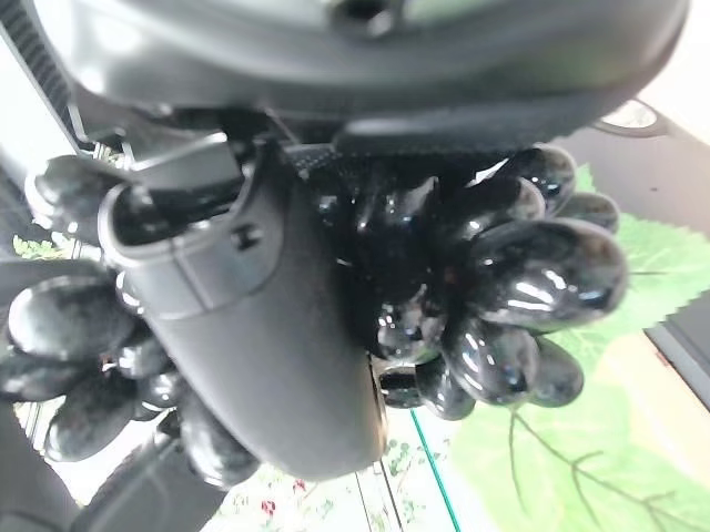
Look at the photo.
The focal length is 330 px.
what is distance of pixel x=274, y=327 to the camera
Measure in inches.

2.5in.

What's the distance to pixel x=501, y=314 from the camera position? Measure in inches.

2.8in.

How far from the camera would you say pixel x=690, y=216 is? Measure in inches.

17.4in.

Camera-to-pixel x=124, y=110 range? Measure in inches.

2.1in.

